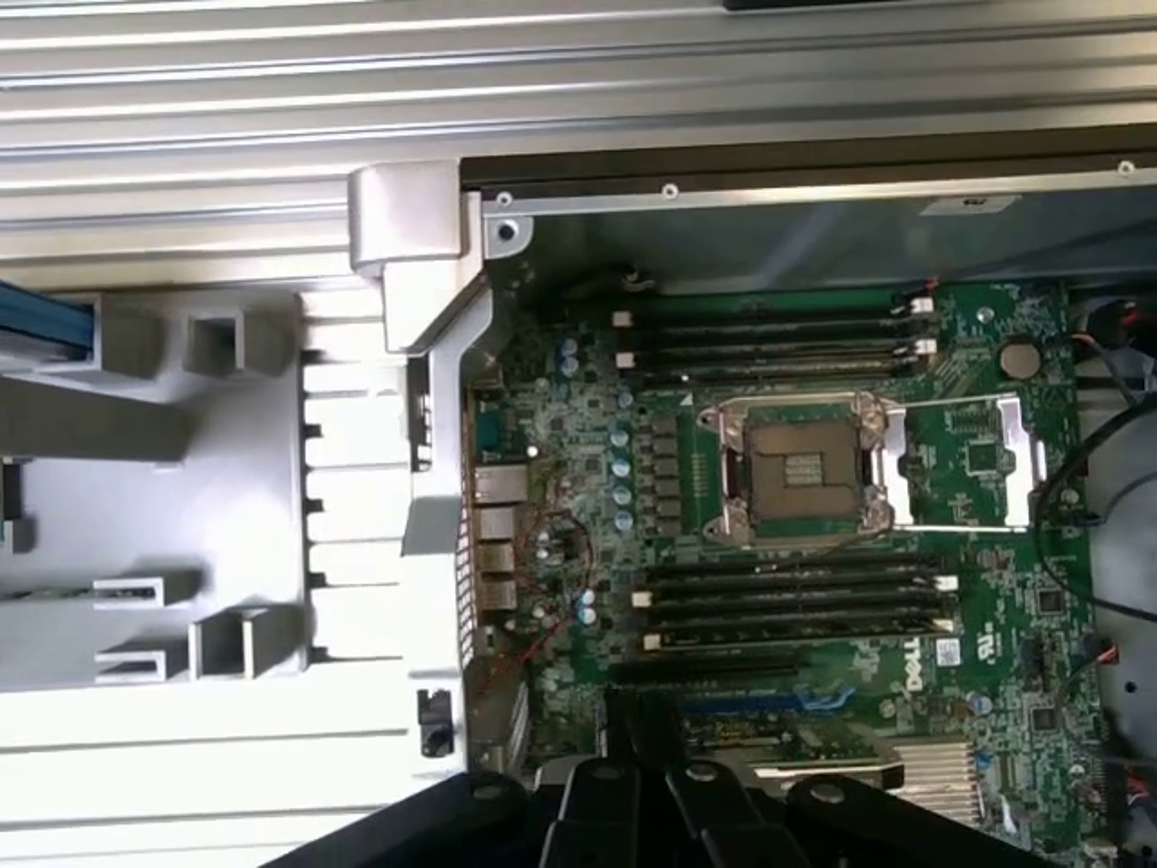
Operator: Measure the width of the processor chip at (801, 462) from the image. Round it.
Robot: 6 centimetres
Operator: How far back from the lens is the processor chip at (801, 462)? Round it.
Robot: 36 centimetres
